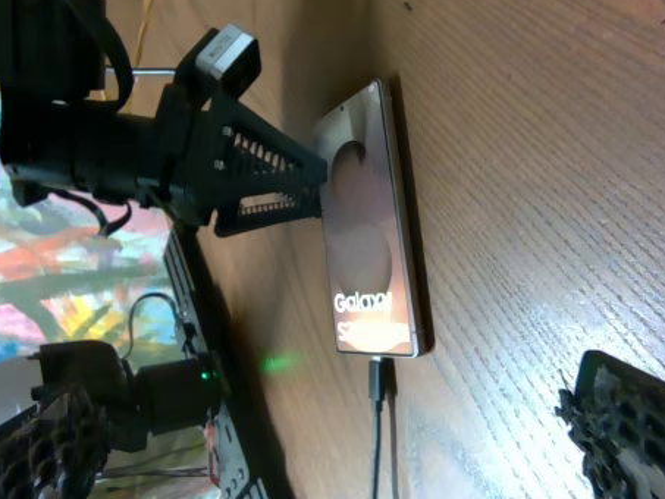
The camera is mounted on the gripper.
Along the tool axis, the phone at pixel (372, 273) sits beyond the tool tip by 17.9 cm.
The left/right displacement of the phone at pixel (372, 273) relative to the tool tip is 3.2 cm right.
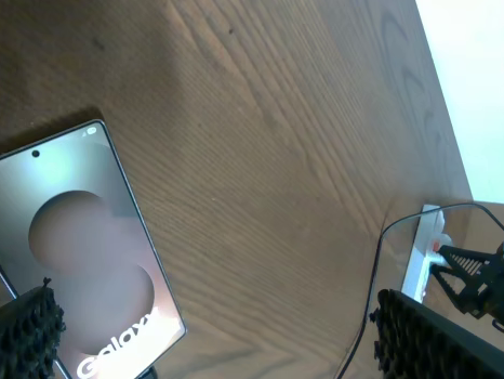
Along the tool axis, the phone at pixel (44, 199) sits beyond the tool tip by 8.1 cm.
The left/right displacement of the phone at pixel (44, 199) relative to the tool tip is 8.9 cm left.
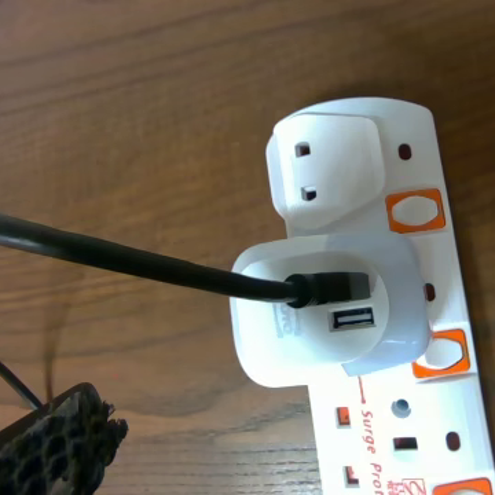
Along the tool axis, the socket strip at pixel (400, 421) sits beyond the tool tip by 5.1 cm.
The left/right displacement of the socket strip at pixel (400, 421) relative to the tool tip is 3.2 cm right.
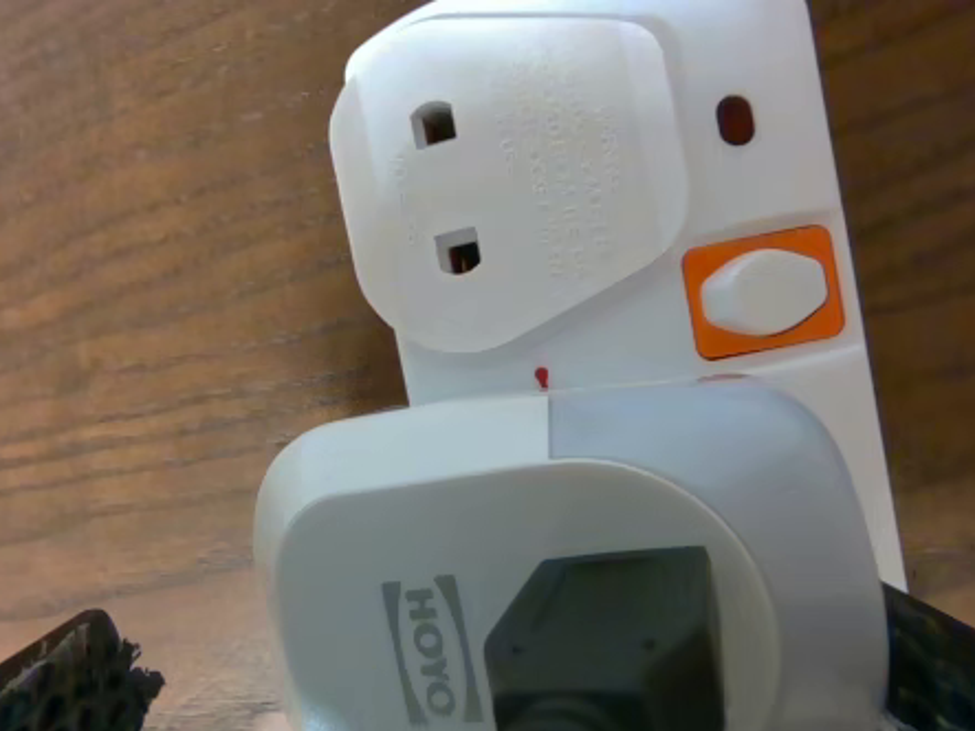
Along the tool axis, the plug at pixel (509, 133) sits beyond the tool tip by 3.1 cm.
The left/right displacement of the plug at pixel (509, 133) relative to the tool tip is 1.0 cm right.
